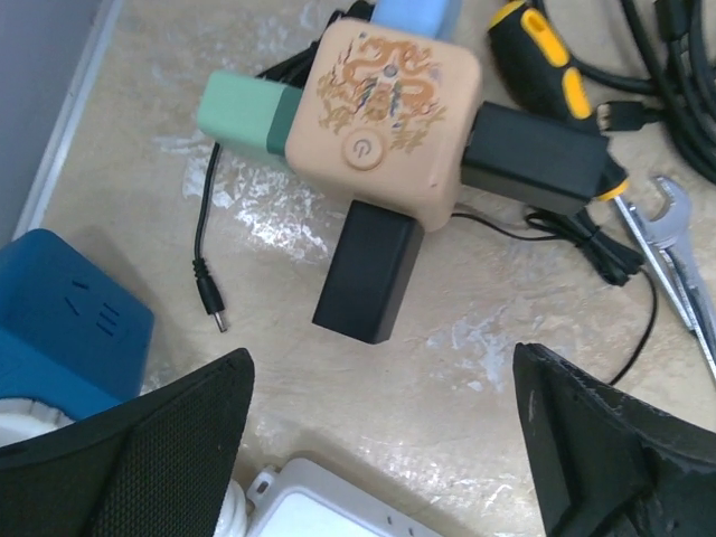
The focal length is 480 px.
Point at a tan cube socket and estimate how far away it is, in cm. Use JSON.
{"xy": [389, 103], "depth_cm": 15.6}
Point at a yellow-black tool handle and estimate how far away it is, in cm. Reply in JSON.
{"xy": [542, 77], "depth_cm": 21.4}
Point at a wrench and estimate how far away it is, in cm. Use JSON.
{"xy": [663, 229], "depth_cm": 25.2}
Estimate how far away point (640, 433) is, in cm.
8.2
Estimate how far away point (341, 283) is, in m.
0.174
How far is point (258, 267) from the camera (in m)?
0.229
